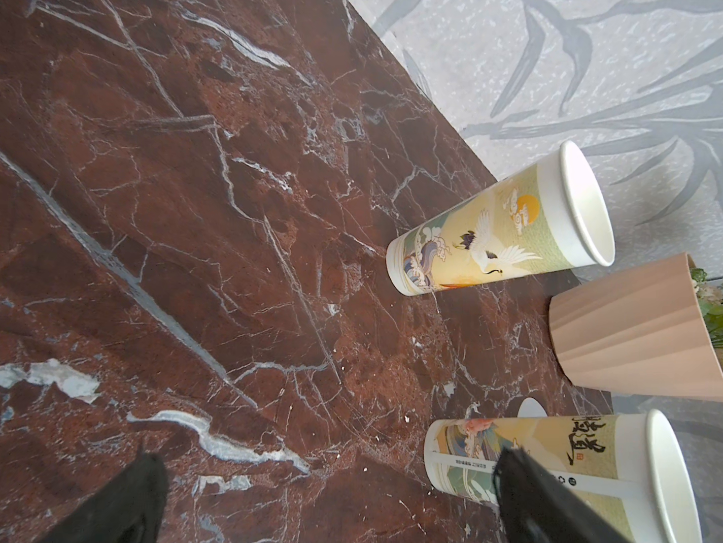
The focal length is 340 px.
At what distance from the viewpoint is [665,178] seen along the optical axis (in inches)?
24.21

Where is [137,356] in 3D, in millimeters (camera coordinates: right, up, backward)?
(-128, -46, -184)

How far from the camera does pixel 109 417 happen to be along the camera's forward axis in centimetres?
16.8

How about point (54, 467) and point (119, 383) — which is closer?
point (54, 467)

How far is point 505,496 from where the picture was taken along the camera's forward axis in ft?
0.306

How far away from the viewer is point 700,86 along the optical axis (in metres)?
0.492

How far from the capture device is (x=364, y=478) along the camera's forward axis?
27.4cm

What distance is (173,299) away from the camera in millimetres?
204

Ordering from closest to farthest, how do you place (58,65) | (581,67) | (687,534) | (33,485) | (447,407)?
(33,485) → (58,65) → (687,534) → (447,407) → (581,67)

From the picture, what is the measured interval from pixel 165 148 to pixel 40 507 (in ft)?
0.652

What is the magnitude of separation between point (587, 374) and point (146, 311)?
25.12 inches

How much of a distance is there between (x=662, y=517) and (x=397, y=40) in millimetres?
521

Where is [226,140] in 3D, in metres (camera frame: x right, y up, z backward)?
(-0.106, 0.095, -0.258)

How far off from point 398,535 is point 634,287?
18.84 inches

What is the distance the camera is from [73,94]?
191mm

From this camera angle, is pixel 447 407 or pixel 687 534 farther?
pixel 447 407

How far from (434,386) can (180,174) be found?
299 millimetres

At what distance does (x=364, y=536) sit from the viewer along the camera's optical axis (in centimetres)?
26.1

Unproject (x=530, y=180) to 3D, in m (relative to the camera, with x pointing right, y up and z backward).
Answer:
(0.118, 0.060, -0.256)

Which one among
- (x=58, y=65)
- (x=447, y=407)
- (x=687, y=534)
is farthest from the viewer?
(x=447, y=407)

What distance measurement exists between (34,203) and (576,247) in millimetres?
327

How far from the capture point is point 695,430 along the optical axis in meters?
0.719
